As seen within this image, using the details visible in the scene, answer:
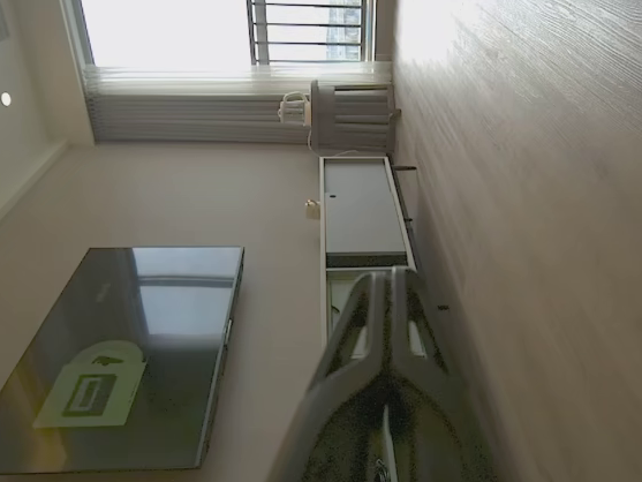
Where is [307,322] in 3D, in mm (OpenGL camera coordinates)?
(-50, -335, -2415)

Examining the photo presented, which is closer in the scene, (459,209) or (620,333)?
(620,333)

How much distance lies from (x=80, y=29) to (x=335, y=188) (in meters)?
2.468

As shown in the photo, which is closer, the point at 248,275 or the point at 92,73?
the point at 248,275

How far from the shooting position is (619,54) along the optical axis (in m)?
0.868

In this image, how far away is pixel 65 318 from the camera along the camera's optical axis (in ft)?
8.158

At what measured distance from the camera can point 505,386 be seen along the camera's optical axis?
1610mm

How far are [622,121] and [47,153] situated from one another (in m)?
3.956

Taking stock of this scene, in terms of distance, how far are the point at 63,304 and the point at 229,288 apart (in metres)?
0.692

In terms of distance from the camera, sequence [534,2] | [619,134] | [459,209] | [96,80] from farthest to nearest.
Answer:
[96,80] > [459,209] > [534,2] > [619,134]

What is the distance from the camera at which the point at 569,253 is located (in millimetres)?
1122

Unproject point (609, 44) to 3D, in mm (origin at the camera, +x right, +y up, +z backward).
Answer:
(491, 334, -896)

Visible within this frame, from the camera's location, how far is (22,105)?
383.2cm

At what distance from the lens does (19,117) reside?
3809 millimetres

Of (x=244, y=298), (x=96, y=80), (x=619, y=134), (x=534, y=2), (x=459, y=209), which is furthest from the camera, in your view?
(x=96, y=80)

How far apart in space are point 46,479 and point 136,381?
388 millimetres

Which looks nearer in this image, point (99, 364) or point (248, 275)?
point (99, 364)

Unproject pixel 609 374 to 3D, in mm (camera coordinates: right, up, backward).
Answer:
(514, -239, -981)

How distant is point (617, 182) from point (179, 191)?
2.878 meters

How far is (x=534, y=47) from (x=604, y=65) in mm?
343

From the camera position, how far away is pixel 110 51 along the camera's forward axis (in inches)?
160.62

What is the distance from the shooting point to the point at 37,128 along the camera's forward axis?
13.122ft

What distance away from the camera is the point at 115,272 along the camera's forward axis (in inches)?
107.52
